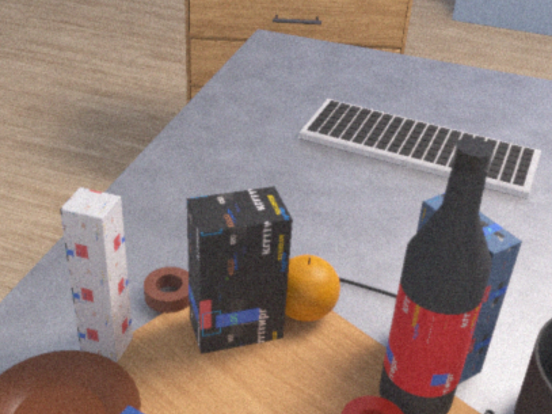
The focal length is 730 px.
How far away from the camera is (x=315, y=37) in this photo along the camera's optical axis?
1835 mm

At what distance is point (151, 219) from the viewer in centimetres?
99.1

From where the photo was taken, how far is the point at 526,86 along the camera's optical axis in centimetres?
137.7

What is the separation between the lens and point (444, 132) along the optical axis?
3.896 feet

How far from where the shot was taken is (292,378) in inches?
30.78

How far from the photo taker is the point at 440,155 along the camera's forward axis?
112.9cm

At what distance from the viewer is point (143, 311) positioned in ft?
2.785

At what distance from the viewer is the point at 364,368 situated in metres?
0.798

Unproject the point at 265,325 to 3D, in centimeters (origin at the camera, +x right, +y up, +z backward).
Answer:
(-1.2, -12.9, -80.4)

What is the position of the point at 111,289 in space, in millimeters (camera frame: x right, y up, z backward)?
(-164, -83, -728)

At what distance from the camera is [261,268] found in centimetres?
75.2

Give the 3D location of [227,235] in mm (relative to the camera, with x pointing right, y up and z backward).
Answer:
(-48, -28, -713)
